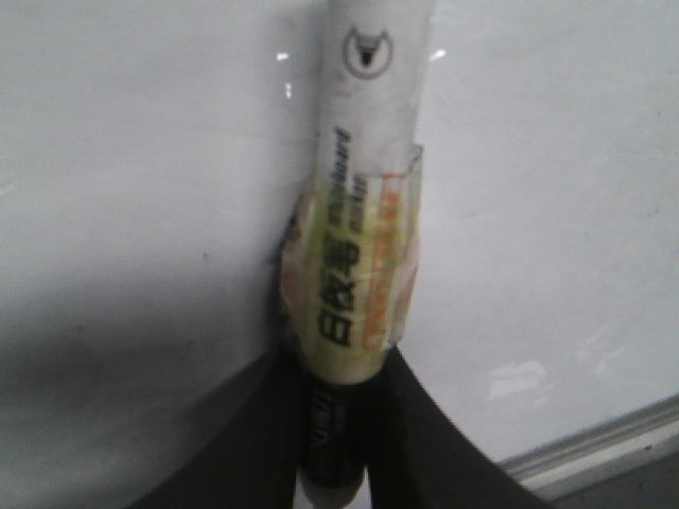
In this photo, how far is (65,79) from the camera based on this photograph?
96 millimetres

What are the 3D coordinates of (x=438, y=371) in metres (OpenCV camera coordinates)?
(0.026, 0.036, 0.137)

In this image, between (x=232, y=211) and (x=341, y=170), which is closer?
(x=341, y=170)

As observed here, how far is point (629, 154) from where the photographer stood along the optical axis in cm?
12.5

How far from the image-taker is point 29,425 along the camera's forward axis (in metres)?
0.12

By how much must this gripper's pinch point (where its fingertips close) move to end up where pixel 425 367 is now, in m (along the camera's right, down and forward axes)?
(0.023, 0.002, 0.020)

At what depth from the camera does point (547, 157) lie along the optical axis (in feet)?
0.40

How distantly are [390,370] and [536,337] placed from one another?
0.06m

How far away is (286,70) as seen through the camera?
0.328ft

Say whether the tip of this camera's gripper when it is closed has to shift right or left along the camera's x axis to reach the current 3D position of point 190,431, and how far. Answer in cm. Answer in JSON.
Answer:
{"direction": "left", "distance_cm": 3.5}

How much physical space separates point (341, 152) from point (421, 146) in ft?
0.12

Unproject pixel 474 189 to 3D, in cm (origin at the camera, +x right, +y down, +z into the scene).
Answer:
(3.1, -1.0, 12.0)

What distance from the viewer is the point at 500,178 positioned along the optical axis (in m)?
0.12

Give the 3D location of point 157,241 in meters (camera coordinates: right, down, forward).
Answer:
(-0.038, 0.002, 0.109)

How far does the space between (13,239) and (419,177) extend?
8.0 centimetres

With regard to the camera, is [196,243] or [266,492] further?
[196,243]

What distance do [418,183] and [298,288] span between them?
29 millimetres

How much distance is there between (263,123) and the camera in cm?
10.2

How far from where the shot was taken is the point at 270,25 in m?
0.10

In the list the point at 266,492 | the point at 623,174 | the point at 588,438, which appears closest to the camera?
the point at 266,492

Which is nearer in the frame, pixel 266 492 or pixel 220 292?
pixel 266 492

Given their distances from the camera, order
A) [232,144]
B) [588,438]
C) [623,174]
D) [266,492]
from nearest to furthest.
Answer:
[266,492] < [232,144] < [623,174] < [588,438]

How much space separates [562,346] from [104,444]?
11.8 centimetres

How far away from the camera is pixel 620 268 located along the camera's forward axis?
13.7cm

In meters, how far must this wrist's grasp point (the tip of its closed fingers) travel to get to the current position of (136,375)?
0.04

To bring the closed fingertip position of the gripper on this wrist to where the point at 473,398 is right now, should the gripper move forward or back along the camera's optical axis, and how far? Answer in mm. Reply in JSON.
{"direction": "forward", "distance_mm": 27}

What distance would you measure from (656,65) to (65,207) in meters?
0.13
